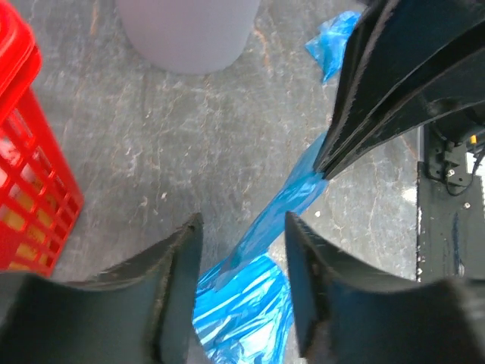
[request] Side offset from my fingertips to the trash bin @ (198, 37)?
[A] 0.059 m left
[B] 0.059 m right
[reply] A
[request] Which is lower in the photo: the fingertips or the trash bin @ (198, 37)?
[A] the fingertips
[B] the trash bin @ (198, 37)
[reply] A
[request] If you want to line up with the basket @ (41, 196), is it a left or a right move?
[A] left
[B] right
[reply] A
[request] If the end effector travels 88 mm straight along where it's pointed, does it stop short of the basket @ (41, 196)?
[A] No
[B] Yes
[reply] A
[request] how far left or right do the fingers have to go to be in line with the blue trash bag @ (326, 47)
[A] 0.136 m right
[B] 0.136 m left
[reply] A
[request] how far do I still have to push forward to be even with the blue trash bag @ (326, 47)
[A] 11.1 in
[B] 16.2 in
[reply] B
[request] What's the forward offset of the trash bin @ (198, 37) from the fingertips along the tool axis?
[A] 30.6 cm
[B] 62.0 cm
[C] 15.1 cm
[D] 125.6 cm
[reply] A
